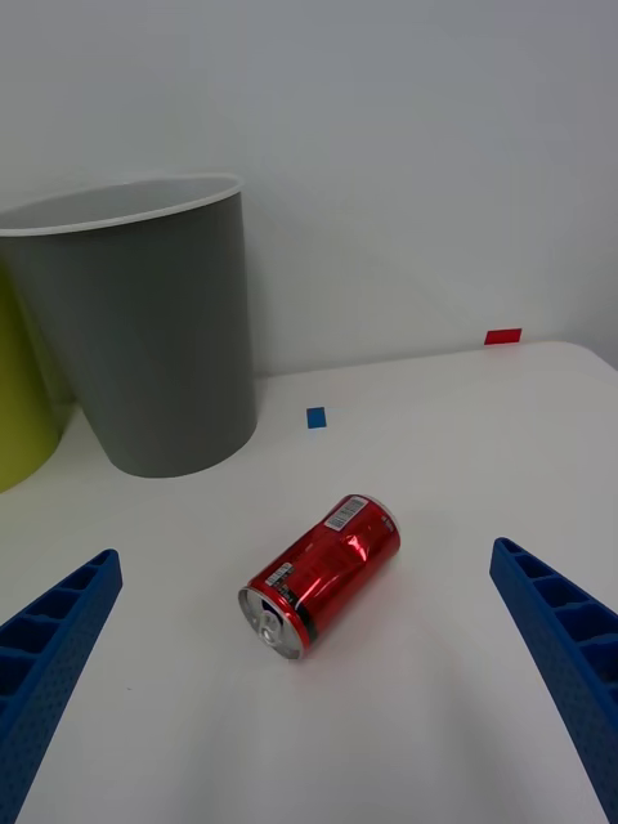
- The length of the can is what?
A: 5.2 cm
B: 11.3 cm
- B
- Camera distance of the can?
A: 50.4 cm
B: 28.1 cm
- B
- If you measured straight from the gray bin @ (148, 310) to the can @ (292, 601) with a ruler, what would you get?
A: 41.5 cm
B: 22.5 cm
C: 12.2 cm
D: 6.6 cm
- B
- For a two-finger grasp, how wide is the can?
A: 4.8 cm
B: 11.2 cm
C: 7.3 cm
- A
